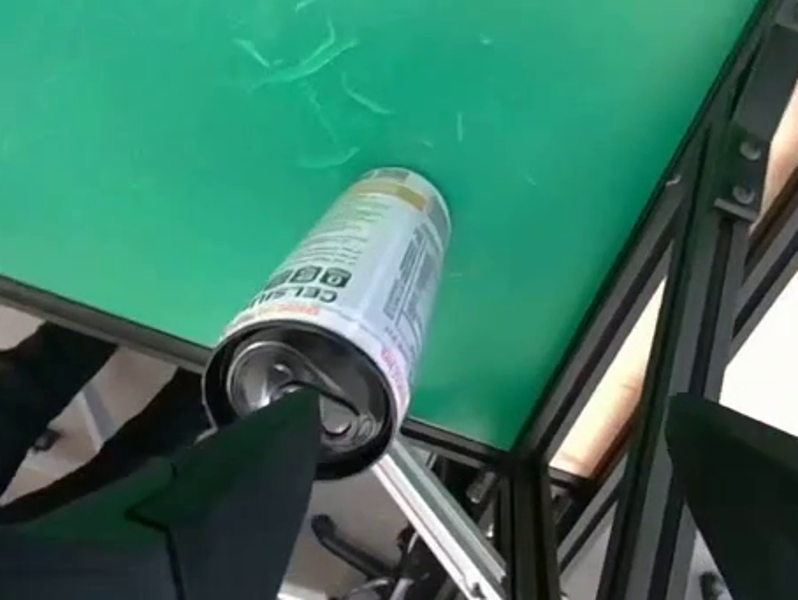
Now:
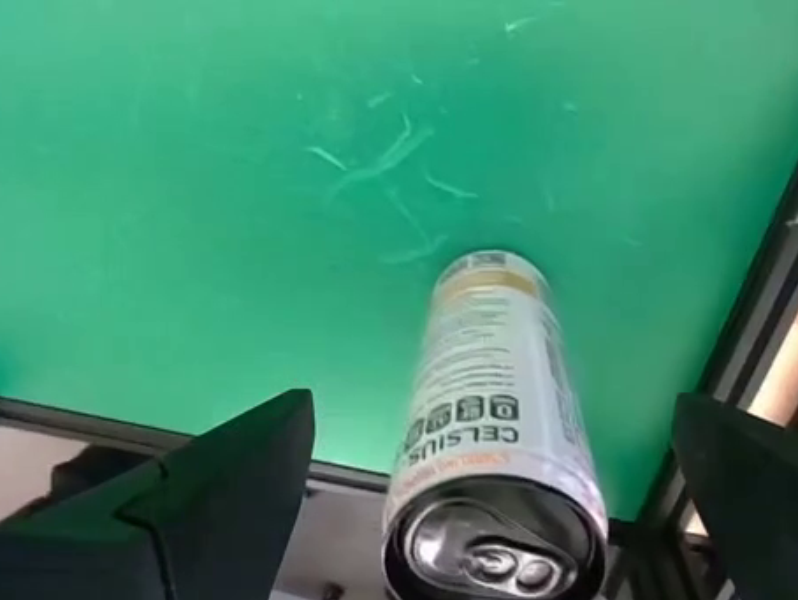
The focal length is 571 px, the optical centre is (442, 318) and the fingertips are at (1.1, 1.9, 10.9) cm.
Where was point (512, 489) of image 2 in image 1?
[324, 342]
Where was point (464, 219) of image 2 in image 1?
[378, 134]
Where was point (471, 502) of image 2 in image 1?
[288, 349]
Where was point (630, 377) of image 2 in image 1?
[515, 312]
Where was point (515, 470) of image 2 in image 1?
[321, 322]
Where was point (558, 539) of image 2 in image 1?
[358, 395]
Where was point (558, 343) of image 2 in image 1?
[427, 254]
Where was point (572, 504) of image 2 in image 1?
[368, 362]
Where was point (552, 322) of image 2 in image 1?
[431, 237]
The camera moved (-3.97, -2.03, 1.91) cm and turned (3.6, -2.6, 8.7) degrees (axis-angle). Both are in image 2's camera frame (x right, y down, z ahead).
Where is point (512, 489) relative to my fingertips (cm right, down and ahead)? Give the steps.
Same point in image 1: (324, 342)
Lens distortion: small
With the camera's turn undone = (324, 342) rotated by (-3.6, 2.6, -8.7) degrees = (358, 393)
Disparity in x = 358 − 512 = -154 px
Pixels from centre = 358 − 442 = -84 px
Depth = (focal length × move right − pixels from centre × move ahead) ÷ disparity = (571 × (-3.97) − (-84) × 1.91) ÷ (-154) = (-2266.87 − (-160.44)) ÷ (-154) = -2106.43 ÷ (-154) = 13.7 cm
Right of the camera = (x − centre x) × depth ÷ focal length = (512 − 442) × 13.7 ÷ 571 = 1.7 cm
Down from the camera = (y − centre y) × depth ÷ focal length = (489 − 318) × 13.7 ÷ 571 = 4.1 cm
Offset = (right, down, depth) − fingertips = (1.7, 4.1, 13.7) − (1.1, 1.9, 10.9) = (0.6, 2.2, 2.8) cm
Between the fingers? no
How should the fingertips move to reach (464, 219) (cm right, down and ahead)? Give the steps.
Same point in image 1: (378, 134)
Lens distortion: small
With the camera's turn undone = (378, 134) rotated by (-3.6, 2.6, -8.7) degrees = (381, 183)
Disparity in x = 381 − 464 = -83 px
Pixels from centre = 381 − 442 = -61 px
Depth = (focal length × move right − pixels from centre × move ahead) ÷ disparity = (571 × (-3.97) − (-61) × 1.91) ÷ (-83) = (-2266.87 − (-116.51)) ÷ (-83) = -2150.36 ÷ (-83) = 25.9 cm
Right of the camera = (x − centre x) × depth ÷ focal length = (464 − 442) × 25.9 ÷ 571 = 1.0 cm
Down from the camera = (y − centre y) × depth ÷ focal length = (219 − 318) × 25.9 ÷ 571 = -4.5 cm
Offset = (right, down, depth) − fingertips = (1.0, -4.5, 25.9) − (1.1, 1.9, 10.9) = (-0.1, -6.4, 15.0) cm
Between the fingers? no
